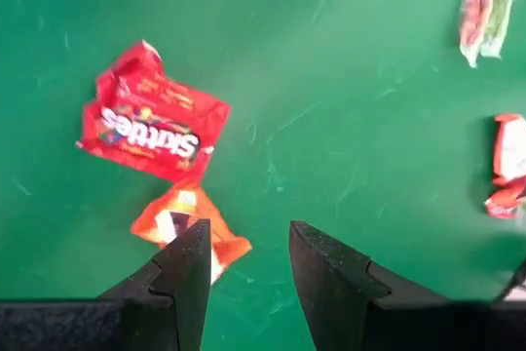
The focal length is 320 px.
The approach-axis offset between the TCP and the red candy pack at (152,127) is 88 millimetres.
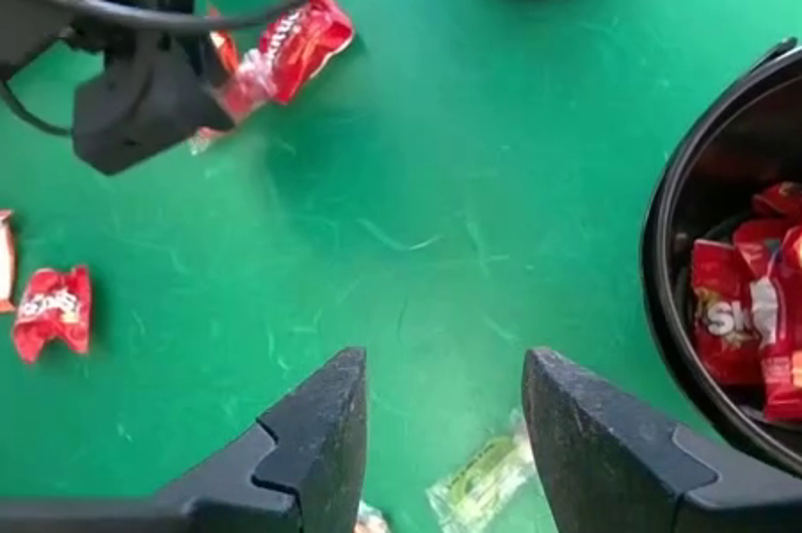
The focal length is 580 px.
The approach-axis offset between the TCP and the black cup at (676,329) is 68 millimetres.
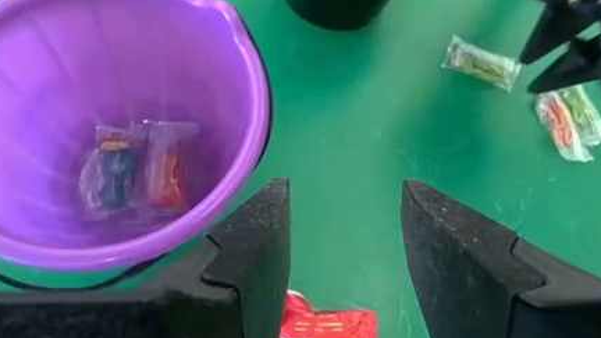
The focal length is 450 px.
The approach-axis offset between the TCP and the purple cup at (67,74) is 190 millimetres.
